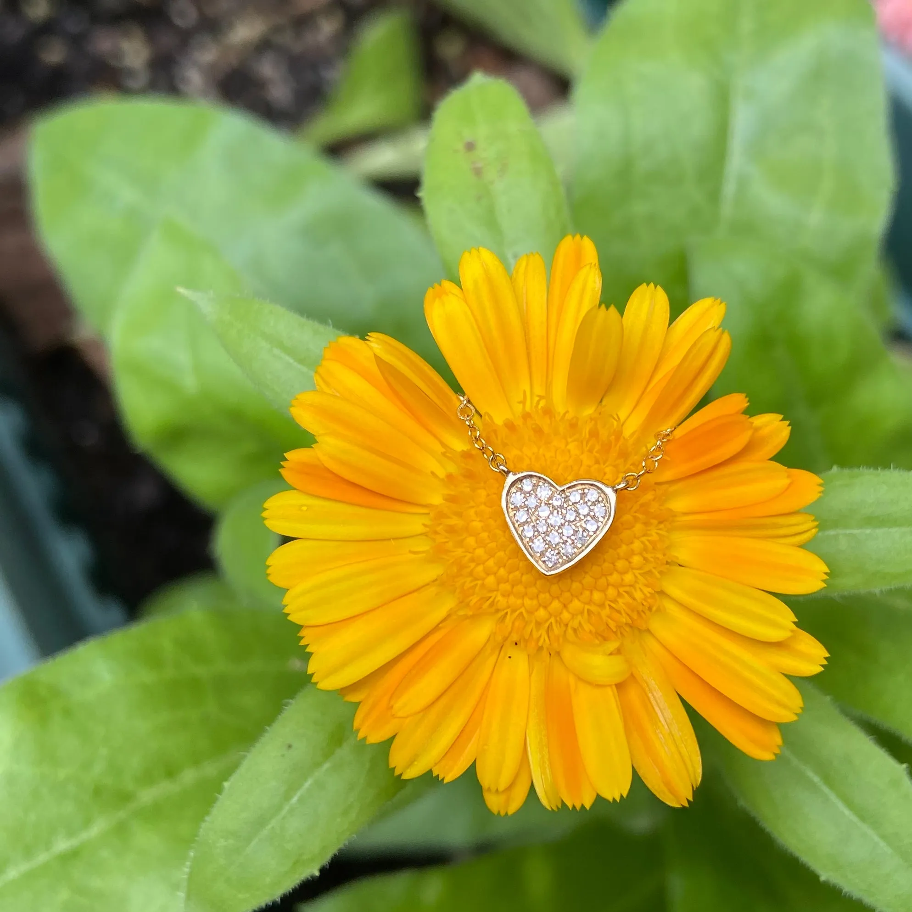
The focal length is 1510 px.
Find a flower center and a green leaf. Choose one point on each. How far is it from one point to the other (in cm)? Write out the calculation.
Flower center: pixel (505, 565), depth ≈ 16.7 cm
Green leaf: pixel (226, 206), depth ≈ 21.8 cm
Gap across the image ≈ 6.6 cm
Depth gap = 21.8 - 16.7 = 5.1 cm
Distance = √(gap across the image² + depth gap²) = √(6.6² + 5.1²) = 8.3 cm
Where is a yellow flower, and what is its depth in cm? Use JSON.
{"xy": [469, 579], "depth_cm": 16.7}
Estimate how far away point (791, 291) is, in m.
0.183
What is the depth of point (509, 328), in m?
0.159
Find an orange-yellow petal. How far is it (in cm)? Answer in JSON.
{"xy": [659, 729], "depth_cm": 15.4}
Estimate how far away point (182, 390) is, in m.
0.208
